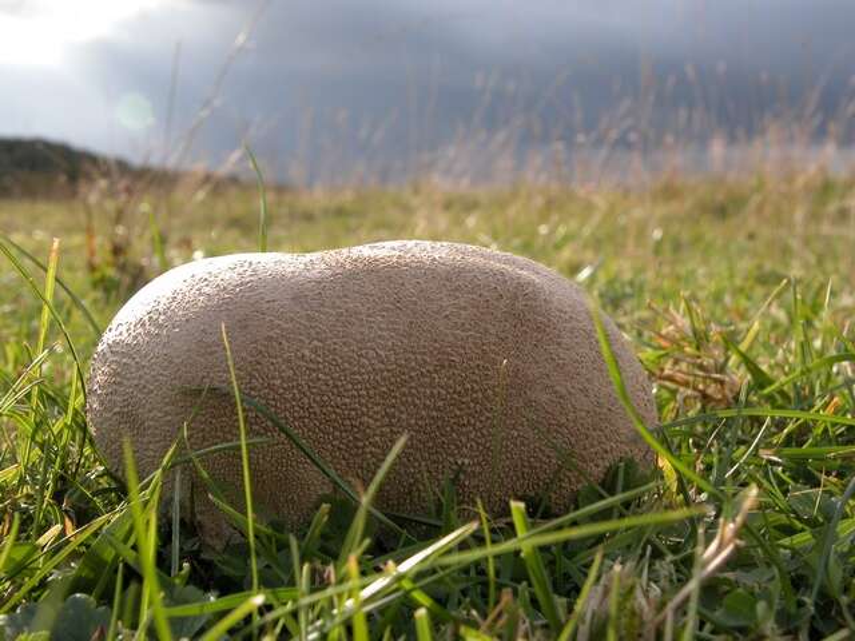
What is the maximum extent of the puffball mushroom at pixel column 372, row 374 in centimetres? Leave out the unit.
14.8
What distance separates the puffball mushroom at pixel column 372, row 374 from the camera in centimetres? Leave out the unit.
36.1
